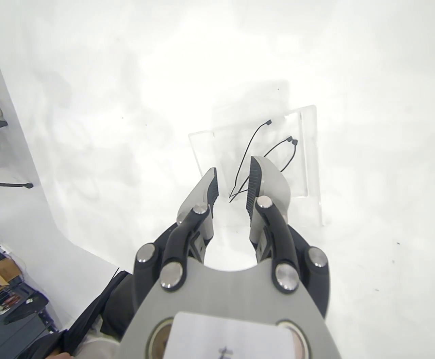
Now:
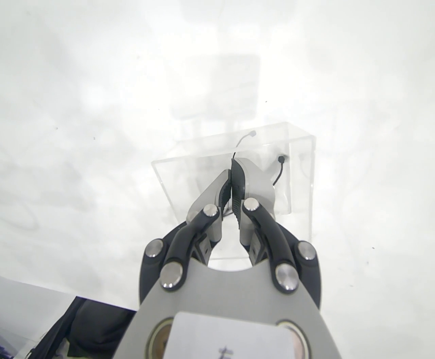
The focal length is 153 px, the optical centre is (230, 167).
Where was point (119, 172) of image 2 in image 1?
[160, 153]
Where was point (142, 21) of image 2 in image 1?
[187, 34]
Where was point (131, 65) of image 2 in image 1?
[177, 67]
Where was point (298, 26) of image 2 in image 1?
[308, 24]
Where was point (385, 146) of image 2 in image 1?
[401, 127]
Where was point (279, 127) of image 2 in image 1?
[292, 112]
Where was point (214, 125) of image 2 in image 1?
[237, 112]
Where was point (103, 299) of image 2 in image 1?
hidden
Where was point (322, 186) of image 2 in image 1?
[336, 170]
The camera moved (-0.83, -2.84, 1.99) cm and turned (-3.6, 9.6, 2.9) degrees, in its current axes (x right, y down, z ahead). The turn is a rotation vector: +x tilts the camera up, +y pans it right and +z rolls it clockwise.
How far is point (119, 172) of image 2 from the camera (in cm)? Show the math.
Match in image 1: (160, 153)
Lens distortion: small
Without the rotation = (160, 153) rotated by (3.6, -9.6, -2.9) degrees = (124, 146)
Shift in y = 146 − 172 = -26 px
Pixels from centre = 146 − 167 = -21 px
Depth = (focal length × move down − pixels from centre × move ahead) / shift = (153 × (-2.84) − (-21) × 1.99) / (-26) = (-434.52 − (-41.79)) / (-26) = -392.73 / (-26) = 15.1 cm
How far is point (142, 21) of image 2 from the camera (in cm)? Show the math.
Match in image 1: (187, 34)
Lens distortion: small
Without the rotation = (187, 34) rotated by (3.6, -9.6, -2.9) degrees = (146, 9)
Shift in y = 9 − 21 = -12 px
Pixels from centre = 9 − 167 = -158 px
Depth = (focal length × move down − pixels from centre × move ahead) / shift = (153 × (-2.84) − (-158) × 1.99) / (-12) = (-434.52 − (-314.42)) / (-12) = -120.1 / (-12) = 10.0 cm
